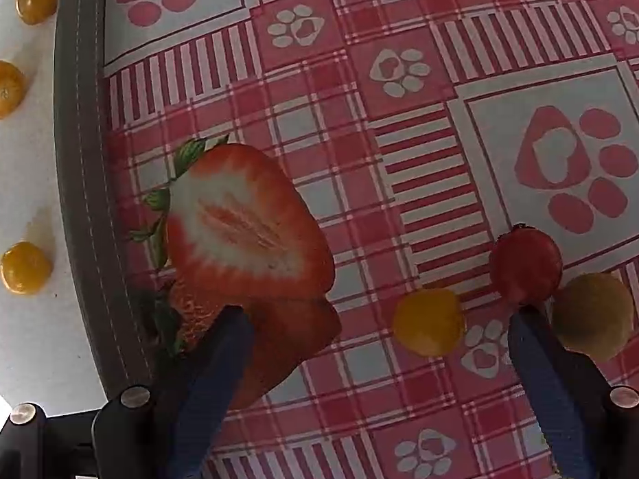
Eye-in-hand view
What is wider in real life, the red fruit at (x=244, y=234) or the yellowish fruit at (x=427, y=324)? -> the red fruit
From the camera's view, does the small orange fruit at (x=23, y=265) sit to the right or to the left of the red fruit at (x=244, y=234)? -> left
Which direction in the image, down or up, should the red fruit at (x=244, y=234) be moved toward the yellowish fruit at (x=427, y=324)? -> down
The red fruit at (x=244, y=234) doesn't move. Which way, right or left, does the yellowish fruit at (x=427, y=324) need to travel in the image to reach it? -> left
